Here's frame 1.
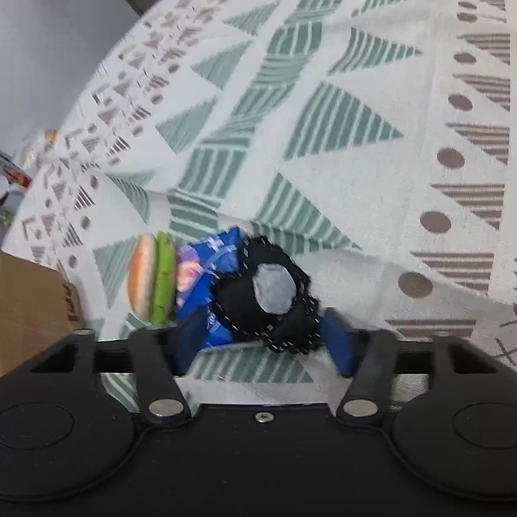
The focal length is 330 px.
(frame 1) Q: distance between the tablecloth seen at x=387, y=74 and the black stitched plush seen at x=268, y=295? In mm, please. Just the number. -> 175
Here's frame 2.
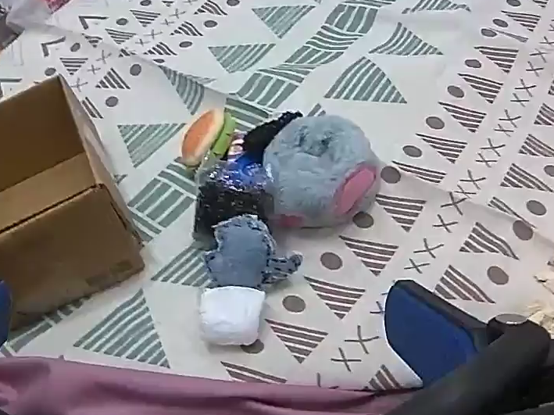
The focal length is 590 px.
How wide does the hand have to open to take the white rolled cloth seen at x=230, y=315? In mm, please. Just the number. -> 43
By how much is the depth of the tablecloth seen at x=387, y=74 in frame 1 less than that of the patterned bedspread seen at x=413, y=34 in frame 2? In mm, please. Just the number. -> 378
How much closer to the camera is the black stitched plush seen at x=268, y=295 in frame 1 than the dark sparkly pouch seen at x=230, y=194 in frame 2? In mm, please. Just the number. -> 270
